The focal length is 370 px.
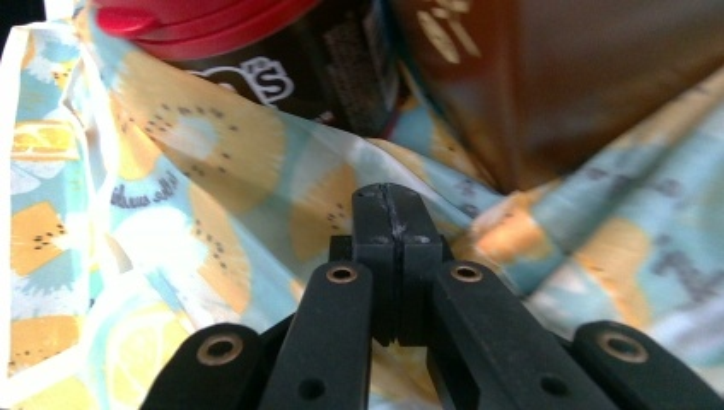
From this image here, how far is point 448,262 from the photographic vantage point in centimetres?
7.6

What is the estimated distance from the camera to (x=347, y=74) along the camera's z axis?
0.092m

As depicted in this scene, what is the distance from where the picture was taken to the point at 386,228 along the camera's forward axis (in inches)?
3.24

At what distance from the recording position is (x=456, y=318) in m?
0.063

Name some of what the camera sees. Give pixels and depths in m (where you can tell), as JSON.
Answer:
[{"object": "cloth", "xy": [212, 169]}, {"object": "can", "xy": [256, 35], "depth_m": 0.073}]

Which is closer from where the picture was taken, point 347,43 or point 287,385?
point 287,385

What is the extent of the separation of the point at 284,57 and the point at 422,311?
0.204 ft

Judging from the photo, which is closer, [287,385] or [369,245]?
[287,385]

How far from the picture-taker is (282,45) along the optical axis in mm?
78

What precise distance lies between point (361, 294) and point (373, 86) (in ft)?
0.198

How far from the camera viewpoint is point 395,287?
0.080 meters

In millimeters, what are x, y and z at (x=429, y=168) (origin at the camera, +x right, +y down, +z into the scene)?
(18, -9, 97)

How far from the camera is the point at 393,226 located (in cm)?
8.3

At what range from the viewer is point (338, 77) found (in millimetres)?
91

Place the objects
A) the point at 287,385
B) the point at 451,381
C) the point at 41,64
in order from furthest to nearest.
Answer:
the point at 41,64, the point at 451,381, the point at 287,385

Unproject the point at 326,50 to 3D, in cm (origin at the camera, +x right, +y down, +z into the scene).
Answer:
(-0.8, -3.5, 8.3)

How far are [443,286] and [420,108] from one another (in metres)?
0.071
